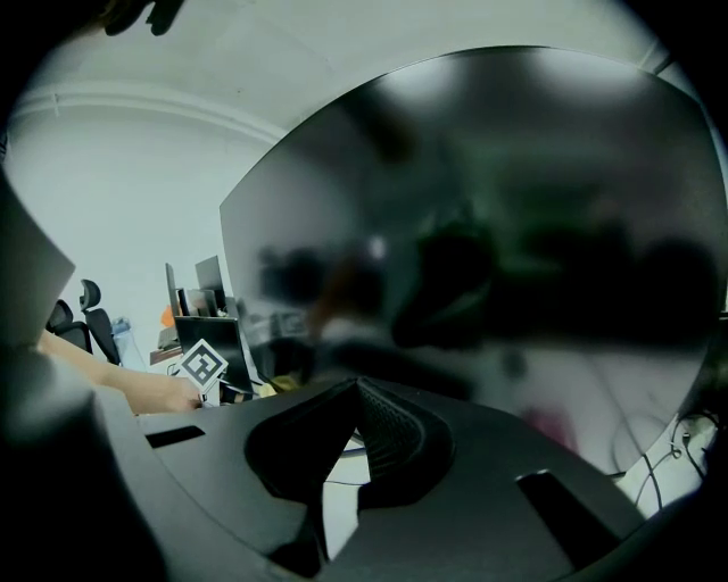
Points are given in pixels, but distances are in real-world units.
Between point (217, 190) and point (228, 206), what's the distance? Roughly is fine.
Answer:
Best guess: 83 in.
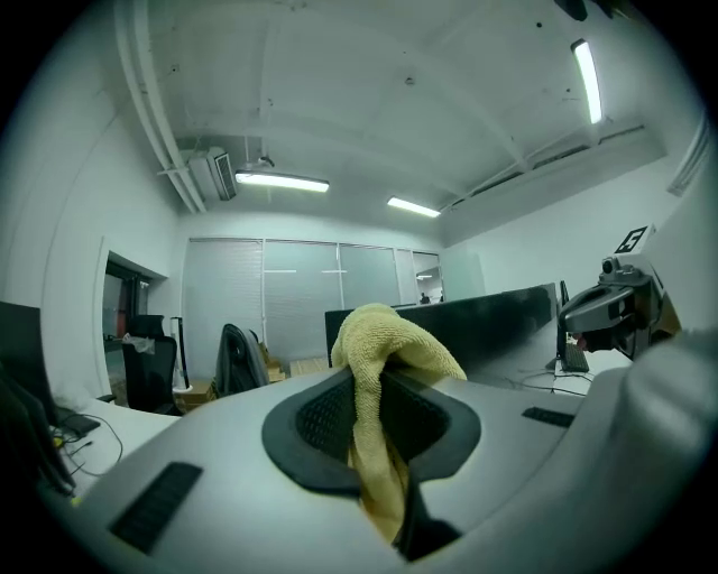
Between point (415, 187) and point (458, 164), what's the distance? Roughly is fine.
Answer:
Best guess: 38 in.
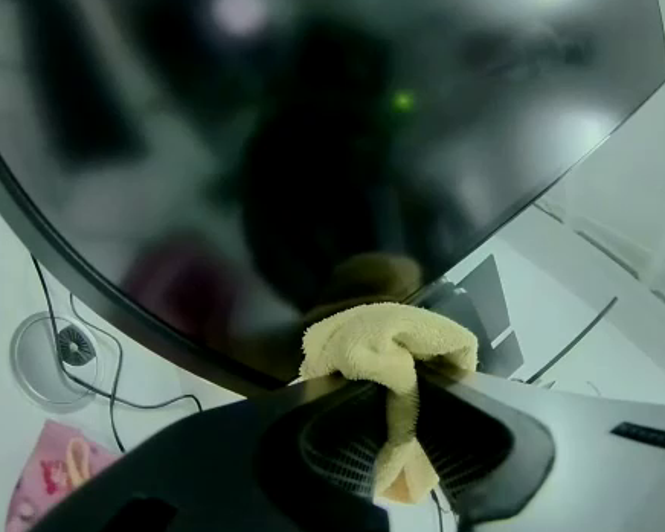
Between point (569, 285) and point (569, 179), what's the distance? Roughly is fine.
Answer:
Best guess: 59 in.
